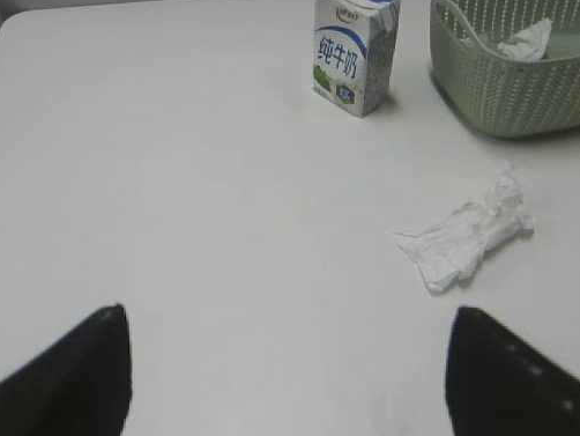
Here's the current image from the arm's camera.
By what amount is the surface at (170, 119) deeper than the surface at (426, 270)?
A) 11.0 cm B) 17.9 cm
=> A)
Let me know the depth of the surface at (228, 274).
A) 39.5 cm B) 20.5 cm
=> A)
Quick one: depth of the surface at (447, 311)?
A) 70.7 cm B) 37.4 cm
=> B)
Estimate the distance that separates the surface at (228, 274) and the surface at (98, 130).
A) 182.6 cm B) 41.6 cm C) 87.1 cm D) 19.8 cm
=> D)
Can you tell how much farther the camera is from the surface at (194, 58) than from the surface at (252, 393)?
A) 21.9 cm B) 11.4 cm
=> A)
